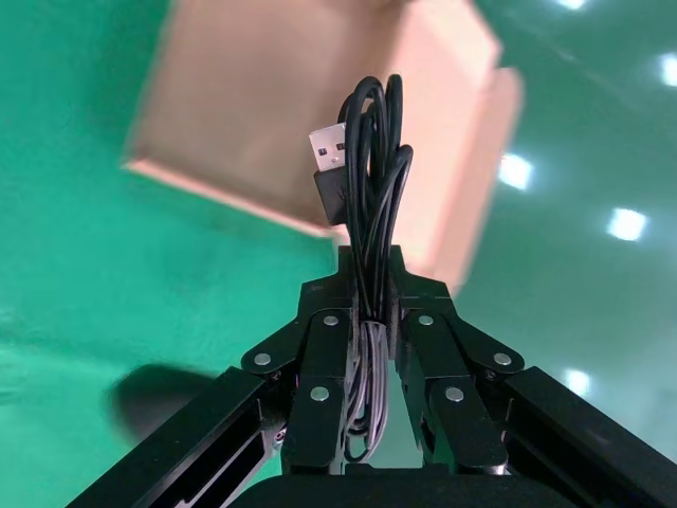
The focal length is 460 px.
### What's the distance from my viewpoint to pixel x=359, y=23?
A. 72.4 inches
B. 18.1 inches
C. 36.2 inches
B.

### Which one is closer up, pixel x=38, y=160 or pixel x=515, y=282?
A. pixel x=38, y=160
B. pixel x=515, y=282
A.

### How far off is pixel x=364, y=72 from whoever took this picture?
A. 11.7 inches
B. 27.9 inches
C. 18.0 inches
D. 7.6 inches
C.

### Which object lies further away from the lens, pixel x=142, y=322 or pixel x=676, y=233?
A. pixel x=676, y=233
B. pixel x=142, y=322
A.

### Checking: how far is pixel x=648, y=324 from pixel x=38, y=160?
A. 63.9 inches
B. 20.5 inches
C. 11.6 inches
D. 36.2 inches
D.

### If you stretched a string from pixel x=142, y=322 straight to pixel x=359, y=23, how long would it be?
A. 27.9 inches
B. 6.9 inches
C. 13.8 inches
C.

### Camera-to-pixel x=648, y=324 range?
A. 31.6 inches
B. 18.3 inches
A.

